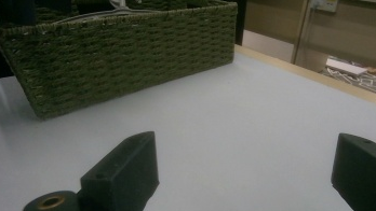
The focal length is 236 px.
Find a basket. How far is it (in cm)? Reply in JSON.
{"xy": [124, 48], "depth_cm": 35.4}
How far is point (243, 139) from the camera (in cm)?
31.0
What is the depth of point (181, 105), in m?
0.37
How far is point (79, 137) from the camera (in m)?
0.30
